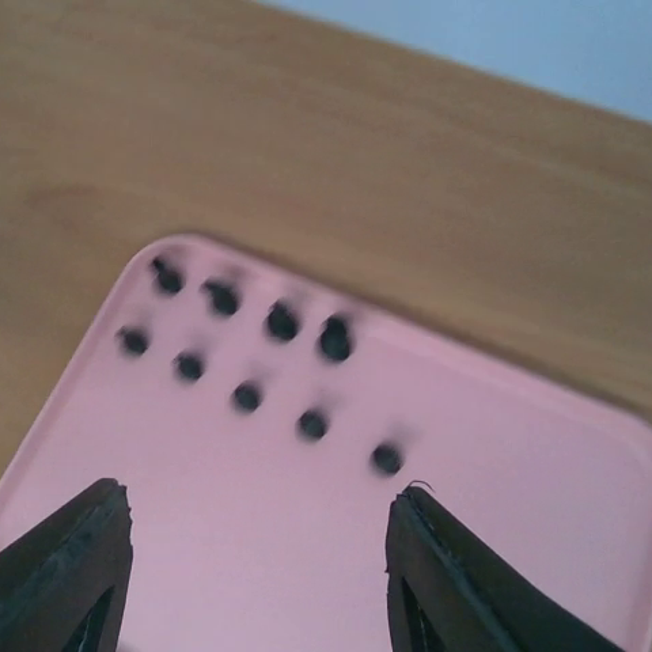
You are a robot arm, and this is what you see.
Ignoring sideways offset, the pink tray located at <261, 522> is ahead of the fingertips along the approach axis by 12.9 cm.
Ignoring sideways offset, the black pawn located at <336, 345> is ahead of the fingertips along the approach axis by 18.6 cm.
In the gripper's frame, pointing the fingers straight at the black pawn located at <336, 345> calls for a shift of 3.8 cm to the right and 6.4 cm down.
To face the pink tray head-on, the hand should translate 0.1 cm to the left and 13.6 cm down.
